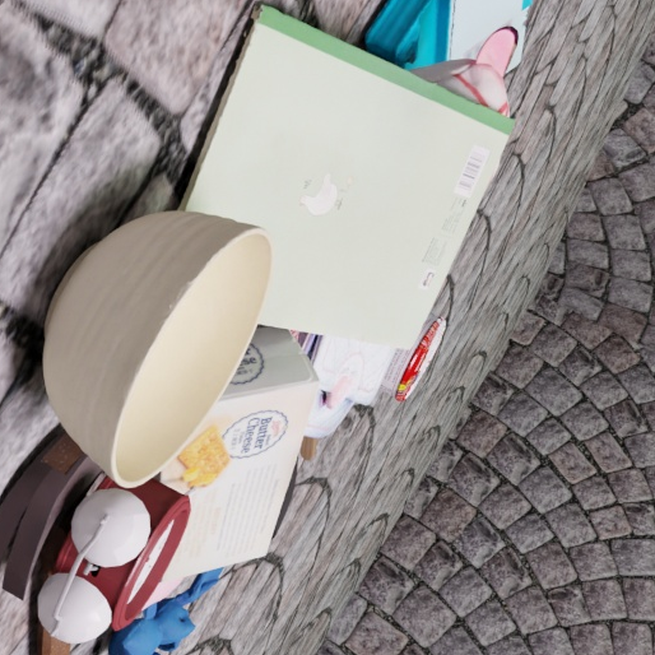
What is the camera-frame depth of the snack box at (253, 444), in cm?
81.1
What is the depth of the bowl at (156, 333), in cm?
61.0
